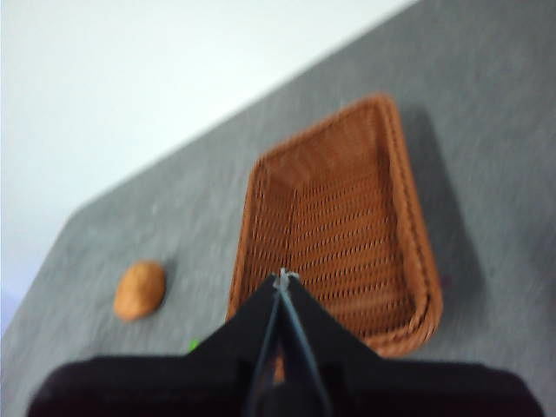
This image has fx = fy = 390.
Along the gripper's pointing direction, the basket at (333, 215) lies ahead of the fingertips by 28.1 cm.
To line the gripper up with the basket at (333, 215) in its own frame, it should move 5.4 cm to the right and 9.0 cm down.
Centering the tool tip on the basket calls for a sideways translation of 5.4 cm to the right.
